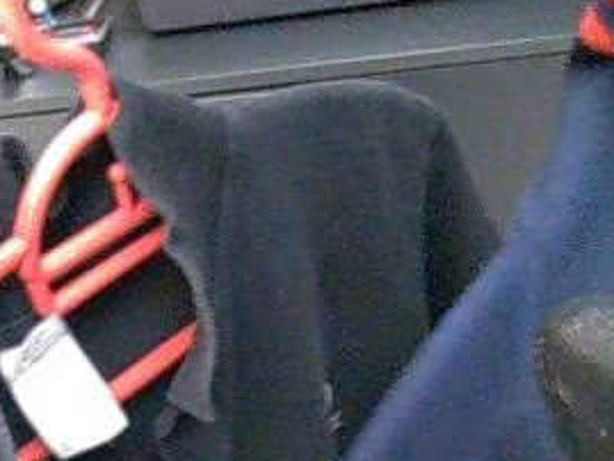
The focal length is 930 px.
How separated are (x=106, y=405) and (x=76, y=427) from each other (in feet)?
0.041

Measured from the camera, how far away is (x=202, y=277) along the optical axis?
297mm

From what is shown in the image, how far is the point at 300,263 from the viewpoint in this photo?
14.21 inches

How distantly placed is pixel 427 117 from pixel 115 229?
0.169m

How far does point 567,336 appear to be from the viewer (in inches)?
3.89

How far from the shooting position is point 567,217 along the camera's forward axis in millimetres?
278

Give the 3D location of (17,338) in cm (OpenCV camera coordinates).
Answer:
(-9.7, 3.6, 30.1)

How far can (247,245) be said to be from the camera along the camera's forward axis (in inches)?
13.33

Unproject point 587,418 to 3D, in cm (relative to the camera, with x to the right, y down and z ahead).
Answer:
(2.8, 1.9, 9.5)

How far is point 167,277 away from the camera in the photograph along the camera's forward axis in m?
0.321

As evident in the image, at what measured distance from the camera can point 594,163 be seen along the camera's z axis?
11.14 inches

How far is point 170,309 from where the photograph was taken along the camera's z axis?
0.323 metres

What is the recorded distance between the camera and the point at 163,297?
0.322 m

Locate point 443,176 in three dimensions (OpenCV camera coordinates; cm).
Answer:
(6.1, -2.4, 43.0)
